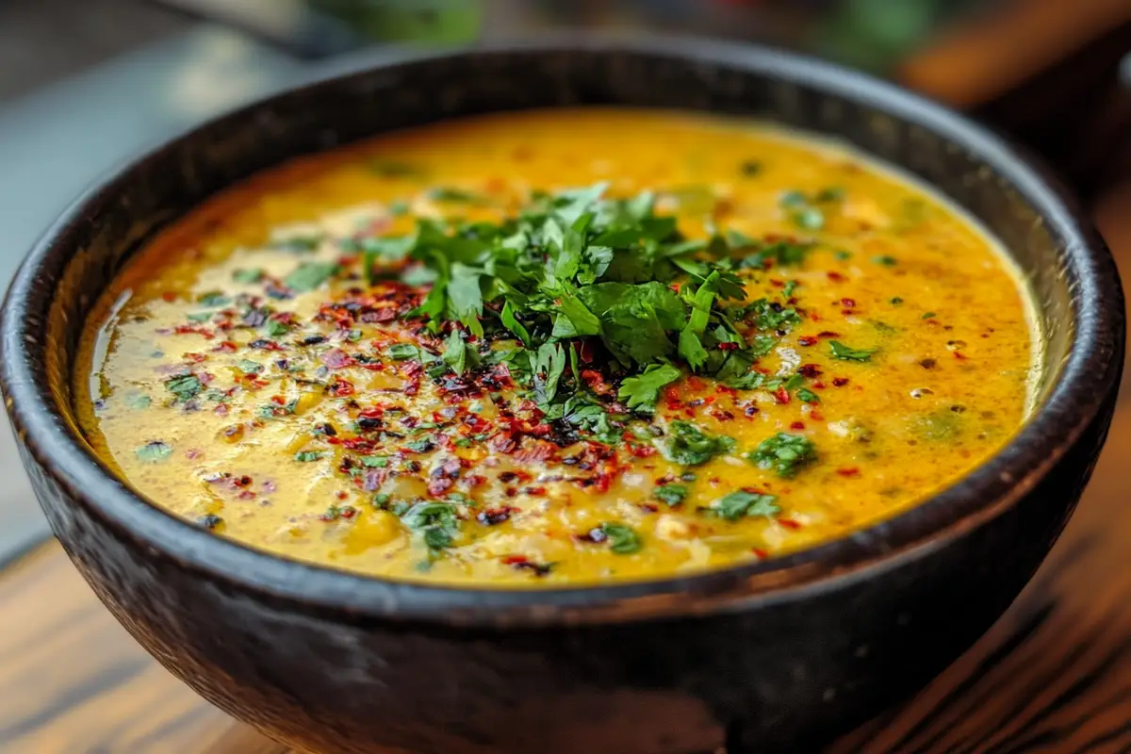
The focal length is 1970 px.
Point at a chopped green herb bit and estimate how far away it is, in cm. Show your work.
Location: (692, 444)
Edge pixels: (662, 443), (733, 447)
Apparent size = sqrt((733 - 662)^2 + (447 - 443)^2) = 71 px
Actual size ≈ 1.0 cm
Depth = focal length * actual size / apparent size = 1970 * 1.0 / 71 = 27.7 cm
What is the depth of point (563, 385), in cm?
28.6
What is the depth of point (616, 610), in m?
0.223
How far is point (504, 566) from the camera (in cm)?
25.6
